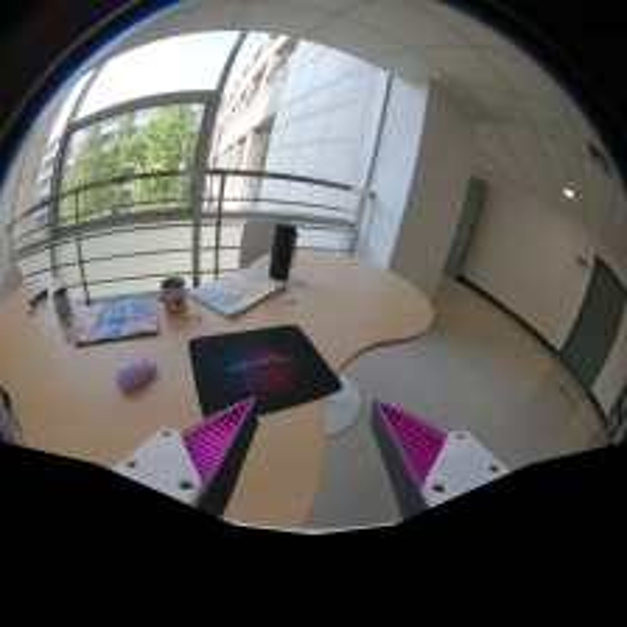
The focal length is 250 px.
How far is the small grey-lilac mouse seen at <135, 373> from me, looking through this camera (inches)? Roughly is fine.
Estimated at 15 in.
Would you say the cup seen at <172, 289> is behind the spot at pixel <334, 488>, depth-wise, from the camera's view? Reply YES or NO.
NO
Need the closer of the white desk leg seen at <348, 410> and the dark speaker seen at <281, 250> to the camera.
the dark speaker
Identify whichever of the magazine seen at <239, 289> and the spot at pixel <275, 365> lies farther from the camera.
That's the magazine seen at <239, 289>.
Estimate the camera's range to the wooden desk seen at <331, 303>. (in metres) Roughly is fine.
0.84 m.
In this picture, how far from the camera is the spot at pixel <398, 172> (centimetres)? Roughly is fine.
183 cm or so.
